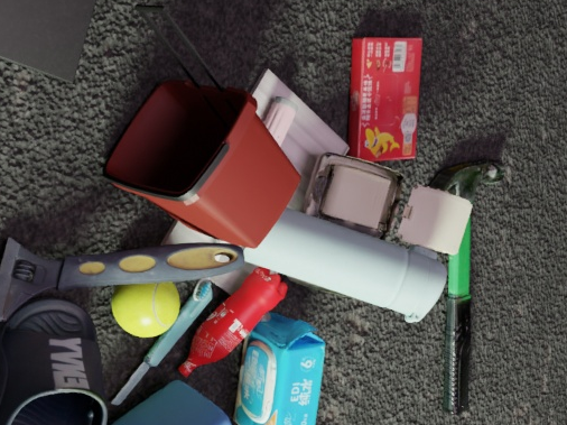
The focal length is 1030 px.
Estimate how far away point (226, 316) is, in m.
1.042
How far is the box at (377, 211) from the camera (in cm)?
112.5
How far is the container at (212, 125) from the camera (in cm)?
92.0
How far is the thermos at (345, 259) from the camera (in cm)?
104.6
